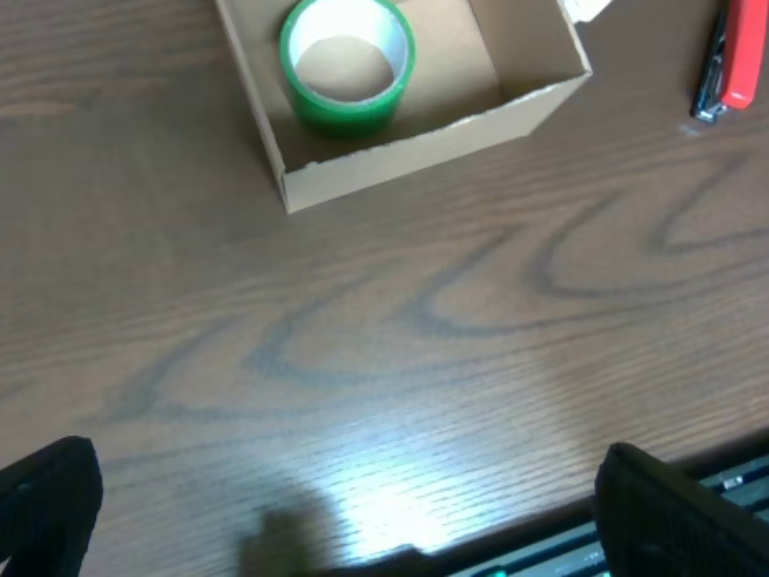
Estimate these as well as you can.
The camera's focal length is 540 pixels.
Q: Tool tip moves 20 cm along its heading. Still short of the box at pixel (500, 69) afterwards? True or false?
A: True.
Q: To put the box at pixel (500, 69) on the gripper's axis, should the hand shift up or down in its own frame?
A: Up.
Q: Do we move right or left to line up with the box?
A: Right.
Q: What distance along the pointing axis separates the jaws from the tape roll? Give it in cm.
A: Approximately 35.3 cm.
